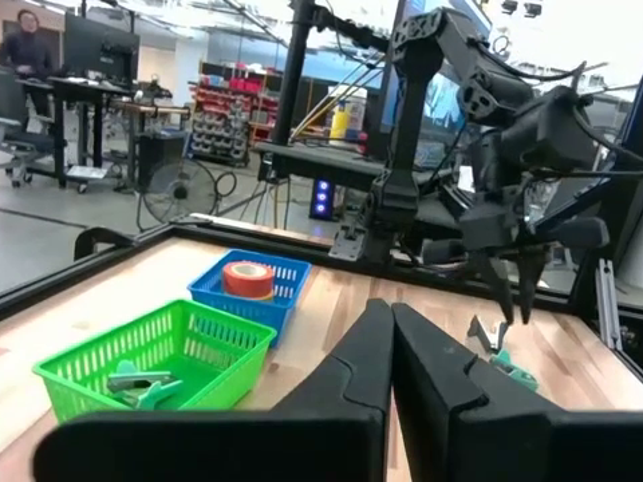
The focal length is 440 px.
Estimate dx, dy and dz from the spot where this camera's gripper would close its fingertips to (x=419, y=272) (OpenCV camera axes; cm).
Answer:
(15.7, 3.5, 64.8)

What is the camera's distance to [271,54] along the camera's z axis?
4.175 metres

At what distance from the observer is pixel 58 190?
348.1 cm

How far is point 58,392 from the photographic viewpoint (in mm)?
306

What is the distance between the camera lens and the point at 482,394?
0.061 metres

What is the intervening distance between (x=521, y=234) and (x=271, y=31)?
4.224 m

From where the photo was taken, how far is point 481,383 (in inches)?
2.52

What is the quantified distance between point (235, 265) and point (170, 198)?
9.305 ft

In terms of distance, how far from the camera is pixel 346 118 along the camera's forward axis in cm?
161.7

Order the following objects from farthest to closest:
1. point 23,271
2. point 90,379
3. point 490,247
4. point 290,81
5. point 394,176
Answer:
point 23,271, point 290,81, point 394,176, point 490,247, point 90,379

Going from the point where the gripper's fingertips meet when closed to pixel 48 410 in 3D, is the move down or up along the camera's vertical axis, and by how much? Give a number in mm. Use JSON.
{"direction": "down", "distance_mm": 114}

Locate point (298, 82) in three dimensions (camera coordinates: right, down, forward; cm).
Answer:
(-5.6, -39.4, 108.5)

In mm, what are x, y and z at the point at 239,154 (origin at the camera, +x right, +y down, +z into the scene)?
(-774, -821, 4197)

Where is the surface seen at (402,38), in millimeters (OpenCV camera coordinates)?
(121, -302, 639)

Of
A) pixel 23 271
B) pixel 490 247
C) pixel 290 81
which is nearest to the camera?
pixel 490 247

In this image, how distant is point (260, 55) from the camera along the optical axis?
419.5 cm

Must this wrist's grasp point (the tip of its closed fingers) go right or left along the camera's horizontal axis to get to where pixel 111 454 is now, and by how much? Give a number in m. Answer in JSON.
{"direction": "left", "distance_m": 0.035}

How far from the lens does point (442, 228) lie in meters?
1.019

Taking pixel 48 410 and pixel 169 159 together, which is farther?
pixel 169 159

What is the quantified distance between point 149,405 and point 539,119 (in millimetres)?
419

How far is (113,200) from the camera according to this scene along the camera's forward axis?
3.472 metres

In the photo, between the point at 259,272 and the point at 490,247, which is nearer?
the point at 490,247

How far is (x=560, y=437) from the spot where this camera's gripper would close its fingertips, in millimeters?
74

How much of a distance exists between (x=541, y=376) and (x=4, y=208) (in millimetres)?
3395

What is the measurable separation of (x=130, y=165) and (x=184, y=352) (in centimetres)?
356.0

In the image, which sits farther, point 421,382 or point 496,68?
point 496,68

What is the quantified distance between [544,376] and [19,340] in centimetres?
58.0
